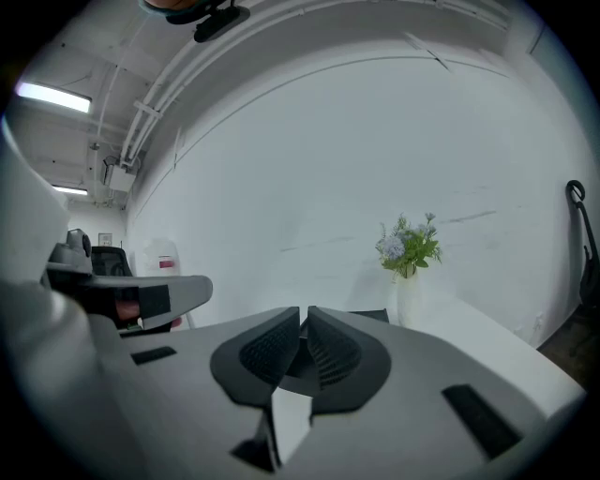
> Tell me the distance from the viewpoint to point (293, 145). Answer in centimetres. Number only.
63.0
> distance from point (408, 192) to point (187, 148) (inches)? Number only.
71.5
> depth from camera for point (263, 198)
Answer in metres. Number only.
0.675
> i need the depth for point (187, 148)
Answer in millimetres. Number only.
1045
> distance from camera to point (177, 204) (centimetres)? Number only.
102.5
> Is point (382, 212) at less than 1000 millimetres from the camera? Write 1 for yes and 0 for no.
1
